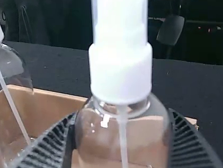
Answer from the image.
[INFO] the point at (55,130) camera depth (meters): 0.110
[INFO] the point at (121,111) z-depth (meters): 0.103
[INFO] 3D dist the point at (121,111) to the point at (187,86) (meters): 0.177
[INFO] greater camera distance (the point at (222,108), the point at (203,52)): point at (203,52)
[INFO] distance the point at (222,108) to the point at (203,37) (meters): 1.418
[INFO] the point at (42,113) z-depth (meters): 0.194
